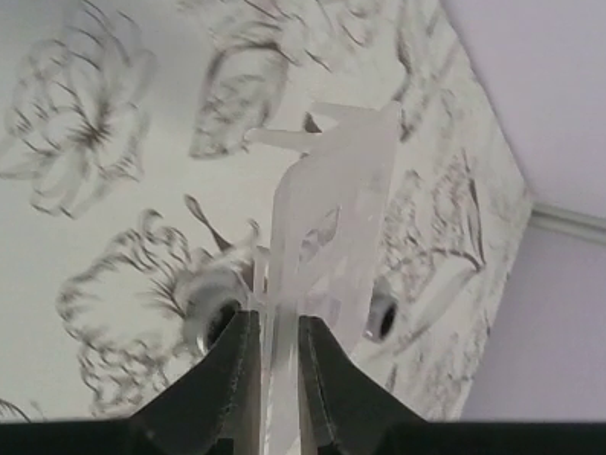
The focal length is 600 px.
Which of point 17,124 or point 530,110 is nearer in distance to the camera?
point 17,124

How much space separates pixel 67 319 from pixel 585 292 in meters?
0.78

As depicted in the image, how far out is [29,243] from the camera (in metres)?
0.18

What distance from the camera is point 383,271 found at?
0.43 m

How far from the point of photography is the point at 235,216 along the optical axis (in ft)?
0.87

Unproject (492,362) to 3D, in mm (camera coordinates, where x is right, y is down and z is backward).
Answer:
(268, 192, -842)

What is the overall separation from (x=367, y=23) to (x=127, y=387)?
0.22 m

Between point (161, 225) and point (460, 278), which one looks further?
point (460, 278)

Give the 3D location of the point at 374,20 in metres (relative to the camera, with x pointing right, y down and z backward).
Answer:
(0.038, -0.110, -0.324)

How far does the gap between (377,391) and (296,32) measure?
0.684 ft

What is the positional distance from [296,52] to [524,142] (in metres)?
0.42

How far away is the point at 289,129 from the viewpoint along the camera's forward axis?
0.28 meters

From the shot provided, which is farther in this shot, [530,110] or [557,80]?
[530,110]

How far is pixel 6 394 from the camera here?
18.6cm

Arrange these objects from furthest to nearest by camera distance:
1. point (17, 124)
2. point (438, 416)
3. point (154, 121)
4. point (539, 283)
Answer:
point (539, 283), point (438, 416), point (154, 121), point (17, 124)

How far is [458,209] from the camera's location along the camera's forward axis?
53.8 centimetres

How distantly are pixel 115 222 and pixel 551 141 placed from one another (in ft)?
1.65

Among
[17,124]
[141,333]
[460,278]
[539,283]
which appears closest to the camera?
[17,124]

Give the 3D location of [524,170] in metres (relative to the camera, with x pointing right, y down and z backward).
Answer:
(0.260, -0.067, -0.710)

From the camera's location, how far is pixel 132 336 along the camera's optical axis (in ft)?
0.75

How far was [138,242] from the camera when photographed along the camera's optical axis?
21.9cm

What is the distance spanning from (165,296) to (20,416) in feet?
0.23

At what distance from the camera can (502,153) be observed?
2.019ft
